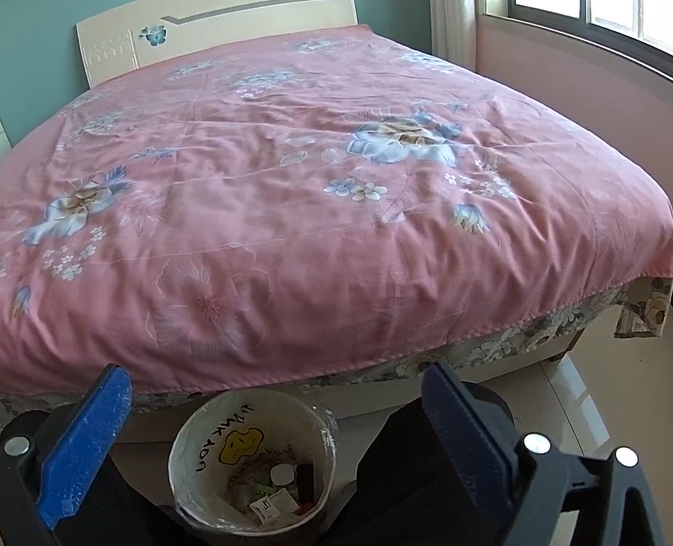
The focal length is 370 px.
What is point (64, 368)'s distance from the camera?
37.4cm

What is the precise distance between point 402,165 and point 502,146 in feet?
0.72

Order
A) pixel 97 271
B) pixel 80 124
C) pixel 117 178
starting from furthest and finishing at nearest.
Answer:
pixel 80 124 → pixel 117 178 → pixel 97 271

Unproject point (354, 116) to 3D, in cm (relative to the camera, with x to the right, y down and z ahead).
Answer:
(4.5, -31.0, 69.6)

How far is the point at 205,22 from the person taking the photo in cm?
178.6

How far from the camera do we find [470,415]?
9.1 centimetres

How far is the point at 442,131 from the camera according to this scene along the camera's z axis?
642mm

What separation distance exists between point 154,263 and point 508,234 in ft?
1.46

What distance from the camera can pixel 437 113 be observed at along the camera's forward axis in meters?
0.70

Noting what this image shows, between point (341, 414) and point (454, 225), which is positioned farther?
point (341, 414)

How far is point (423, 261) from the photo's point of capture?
0.43 m

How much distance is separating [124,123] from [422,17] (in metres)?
2.15

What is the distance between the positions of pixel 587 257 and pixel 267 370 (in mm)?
484

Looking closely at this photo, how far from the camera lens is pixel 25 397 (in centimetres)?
44.3

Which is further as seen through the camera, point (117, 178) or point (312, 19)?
point (312, 19)

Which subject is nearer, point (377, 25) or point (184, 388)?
point (184, 388)

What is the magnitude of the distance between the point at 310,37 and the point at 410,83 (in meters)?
1.22

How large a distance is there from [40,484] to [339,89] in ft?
3.26

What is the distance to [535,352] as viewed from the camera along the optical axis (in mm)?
793

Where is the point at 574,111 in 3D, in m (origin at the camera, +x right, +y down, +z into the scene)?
(1.096, -0.690, 1.288)

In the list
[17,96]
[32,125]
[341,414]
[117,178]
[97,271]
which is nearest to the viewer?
[97,271]

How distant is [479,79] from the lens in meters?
0.93

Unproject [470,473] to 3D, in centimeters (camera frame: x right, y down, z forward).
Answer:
(3.7, 5.2, 8.3)
